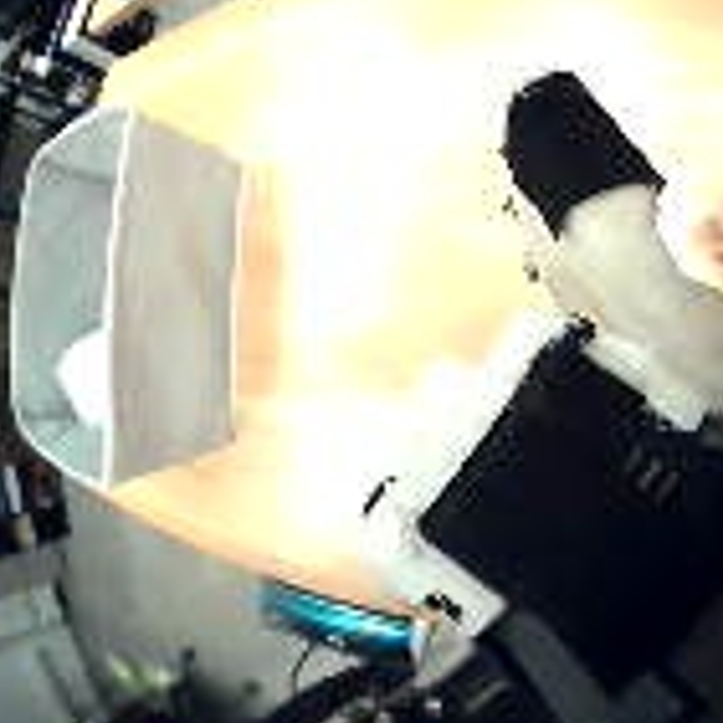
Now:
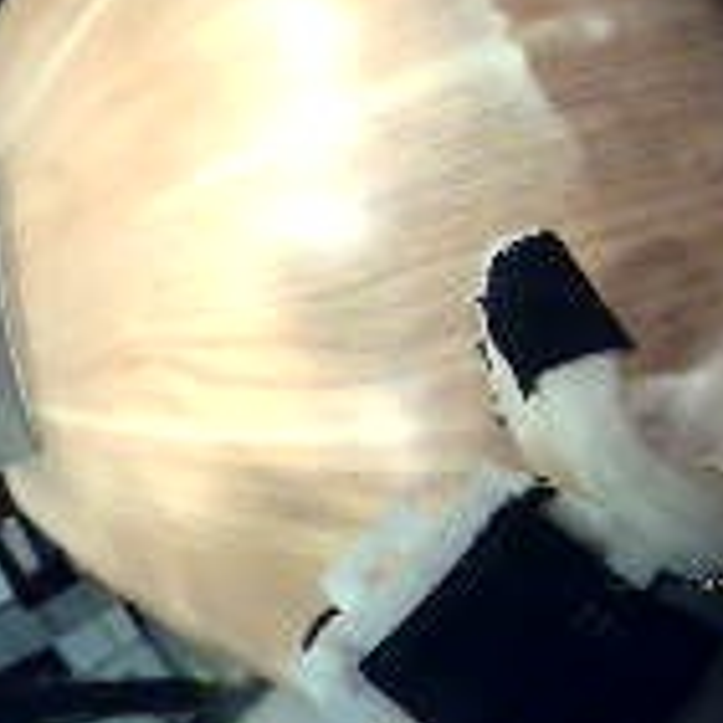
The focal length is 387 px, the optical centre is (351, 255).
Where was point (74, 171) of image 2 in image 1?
[434, 235]
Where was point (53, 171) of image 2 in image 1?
[395, 222]
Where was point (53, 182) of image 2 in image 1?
[394, 231]
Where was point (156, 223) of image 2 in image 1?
[538, 301]
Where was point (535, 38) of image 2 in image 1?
out of view
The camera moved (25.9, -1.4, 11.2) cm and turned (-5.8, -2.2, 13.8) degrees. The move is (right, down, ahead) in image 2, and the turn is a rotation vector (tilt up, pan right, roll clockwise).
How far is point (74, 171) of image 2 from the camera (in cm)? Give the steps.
Same point in image 1: (434, 235)
Lens distortion: too large to triangulate
Depth: about 21.9 cm
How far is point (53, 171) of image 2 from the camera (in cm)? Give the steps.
Same point in image 1: (395, 222)
Lens distortion: too large to triangulate
Depth: about 23.6 cm
